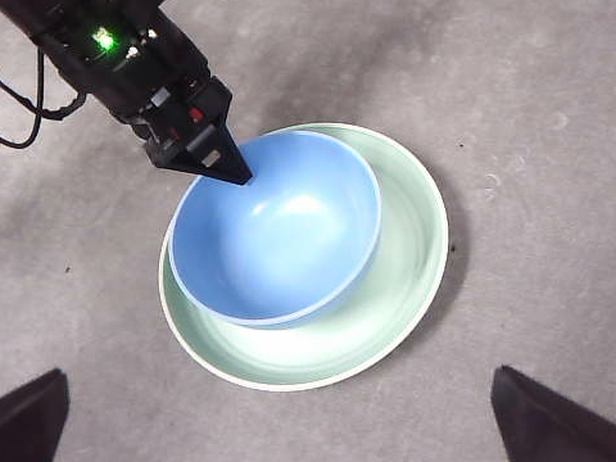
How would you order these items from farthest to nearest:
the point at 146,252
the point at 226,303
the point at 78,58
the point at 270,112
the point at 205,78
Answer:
1. the point at 270,112
2. the point at 146,252
3. the point at 226,303
4. the point at 205,78
5. the point at 78,58

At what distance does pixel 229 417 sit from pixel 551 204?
248mm

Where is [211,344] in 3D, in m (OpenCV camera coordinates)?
(-0.065, 0.077, 0.385)

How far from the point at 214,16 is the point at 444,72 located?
0.240m

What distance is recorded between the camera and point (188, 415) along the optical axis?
1.228ft

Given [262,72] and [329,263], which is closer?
[329,263]

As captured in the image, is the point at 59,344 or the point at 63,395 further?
the point at 59,344

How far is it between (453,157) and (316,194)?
10.0cm

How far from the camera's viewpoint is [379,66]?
47.7 cm

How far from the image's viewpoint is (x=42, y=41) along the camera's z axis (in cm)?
29.7

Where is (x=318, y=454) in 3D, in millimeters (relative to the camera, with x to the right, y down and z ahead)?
(6, 133, 341)

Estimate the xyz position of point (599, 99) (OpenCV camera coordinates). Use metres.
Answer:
(0.198, -0.089, 0.408)

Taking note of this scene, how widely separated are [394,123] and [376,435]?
229 mm

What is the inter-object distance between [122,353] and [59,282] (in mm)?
93

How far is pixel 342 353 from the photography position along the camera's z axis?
1.186 ft

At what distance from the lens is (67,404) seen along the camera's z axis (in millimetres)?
122

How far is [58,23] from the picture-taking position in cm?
29.1

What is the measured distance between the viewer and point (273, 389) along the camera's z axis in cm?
33.8

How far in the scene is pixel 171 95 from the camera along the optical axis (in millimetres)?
331

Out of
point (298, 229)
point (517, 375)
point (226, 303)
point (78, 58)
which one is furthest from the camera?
point (298, 229)

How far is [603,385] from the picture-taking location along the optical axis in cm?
32.1

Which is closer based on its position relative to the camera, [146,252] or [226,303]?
[226,303]

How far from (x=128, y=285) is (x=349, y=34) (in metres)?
0.280
